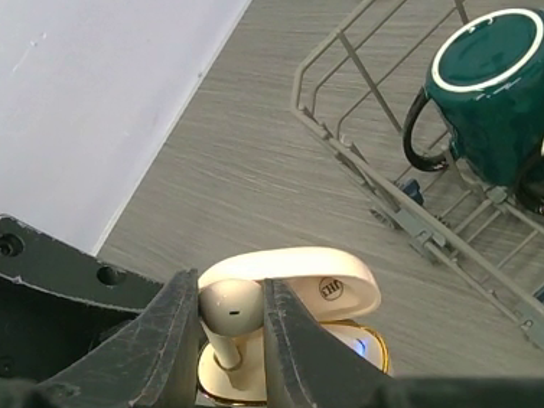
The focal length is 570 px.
the point at (x=93, y=201) behind the point at (x=282, y=375) (depth) ... 24.8 inches.
the point at (x=306, y=338) depth ... 4.0 inches.
the point at (x=127, y=32) depth estimate ... 27.6 inches.
the point at (x=222, y=116) to the point at (x=282, y=375) straight line ... 23.1 inches.
Euclidean the point at (x=185, y=338)–the point at (x=417, y=81) ... 18.5 inches.
